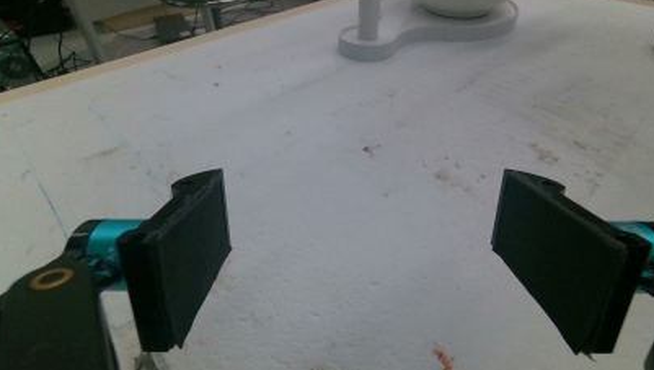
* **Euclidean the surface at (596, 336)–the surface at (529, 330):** 9.1 cm
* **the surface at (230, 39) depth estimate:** 38.6 cm
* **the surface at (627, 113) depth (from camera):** 27.0 cm
